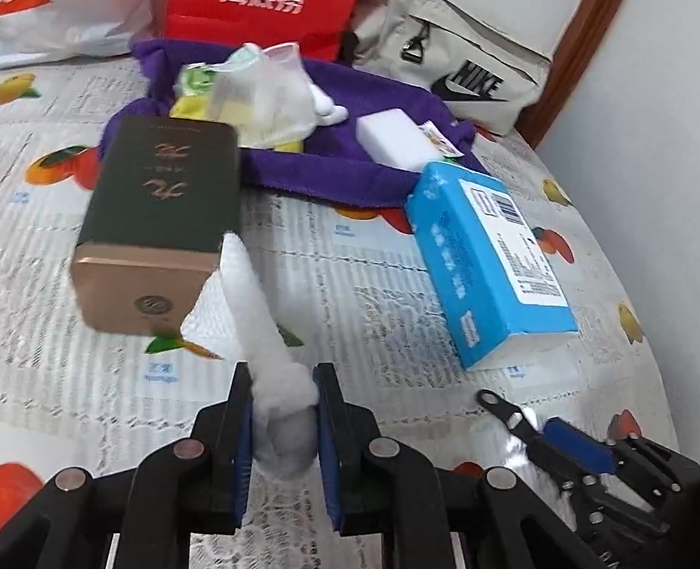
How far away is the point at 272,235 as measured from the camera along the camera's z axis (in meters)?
0.263

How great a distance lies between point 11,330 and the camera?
147 millimetres

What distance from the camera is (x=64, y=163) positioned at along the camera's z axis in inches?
8.78

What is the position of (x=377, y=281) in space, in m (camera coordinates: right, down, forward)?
(0.019, -0.002, 0.277)

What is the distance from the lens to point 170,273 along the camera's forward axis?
5.89 inches

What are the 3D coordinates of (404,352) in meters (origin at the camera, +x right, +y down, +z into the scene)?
(0.036, 0.044, 0.248)

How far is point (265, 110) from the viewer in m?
0.269

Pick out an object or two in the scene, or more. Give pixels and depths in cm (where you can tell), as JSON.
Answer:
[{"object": "clear bag", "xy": [258, 97]}, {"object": "beige Nike bag", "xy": [452, 53], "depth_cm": 45.5}, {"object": "white tissue", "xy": [255, 317], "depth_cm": 13.7}, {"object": "purple cloth", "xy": [340, 153]}, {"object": "white sponge", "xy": [393, 141], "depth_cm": 33.7}]

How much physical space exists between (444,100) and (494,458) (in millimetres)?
470

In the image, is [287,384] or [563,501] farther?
[563,501]

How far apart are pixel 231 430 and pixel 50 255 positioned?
0.633ft

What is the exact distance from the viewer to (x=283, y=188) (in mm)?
273

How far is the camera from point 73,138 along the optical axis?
240 mm

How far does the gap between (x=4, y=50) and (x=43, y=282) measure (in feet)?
1.105

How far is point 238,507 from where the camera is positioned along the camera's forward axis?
0.064 m

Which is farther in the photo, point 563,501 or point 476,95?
point 476,95

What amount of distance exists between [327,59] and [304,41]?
0.043m

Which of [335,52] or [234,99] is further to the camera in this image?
[335,52]
